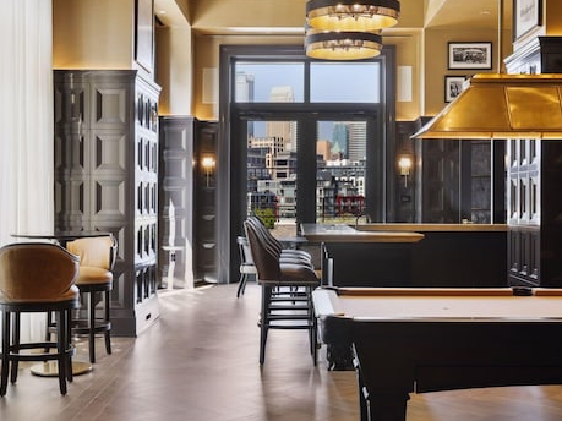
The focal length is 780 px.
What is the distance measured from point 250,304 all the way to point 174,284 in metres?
2.27

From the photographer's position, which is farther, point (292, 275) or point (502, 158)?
point (502, 158)

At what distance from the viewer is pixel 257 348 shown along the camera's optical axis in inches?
276

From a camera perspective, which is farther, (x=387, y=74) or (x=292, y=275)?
(x=387, y=74)

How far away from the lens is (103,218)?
25.7ft

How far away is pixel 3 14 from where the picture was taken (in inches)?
249

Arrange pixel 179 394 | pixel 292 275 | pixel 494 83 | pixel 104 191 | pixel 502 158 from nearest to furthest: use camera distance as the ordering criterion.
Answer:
pixel 494 83, pixel 179 394, pixel 292 275, pixel 104 191, pixel 502 158

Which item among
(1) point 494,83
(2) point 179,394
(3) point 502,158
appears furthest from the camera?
(3) point 502,158

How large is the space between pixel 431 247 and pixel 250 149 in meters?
5.15

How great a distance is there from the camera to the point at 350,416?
473 centimetres

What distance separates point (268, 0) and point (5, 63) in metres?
6.22

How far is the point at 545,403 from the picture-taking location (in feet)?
16.6

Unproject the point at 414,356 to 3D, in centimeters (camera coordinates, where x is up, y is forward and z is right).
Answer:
(-62, 329, 57)

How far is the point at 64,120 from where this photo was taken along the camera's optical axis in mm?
7787

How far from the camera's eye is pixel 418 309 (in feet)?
12.3

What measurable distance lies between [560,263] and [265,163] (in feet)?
23.4

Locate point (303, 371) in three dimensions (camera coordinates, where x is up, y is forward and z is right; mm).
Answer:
(-1254, 6050, 172)

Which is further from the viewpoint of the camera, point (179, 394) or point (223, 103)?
point (223, 103)

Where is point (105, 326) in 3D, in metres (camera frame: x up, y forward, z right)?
(-1.00, 6.73, -1.51)

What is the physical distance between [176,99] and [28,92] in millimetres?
5120

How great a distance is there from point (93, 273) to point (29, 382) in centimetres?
105

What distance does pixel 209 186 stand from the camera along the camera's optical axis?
12.5 m

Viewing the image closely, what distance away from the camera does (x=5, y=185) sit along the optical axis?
20.8ft
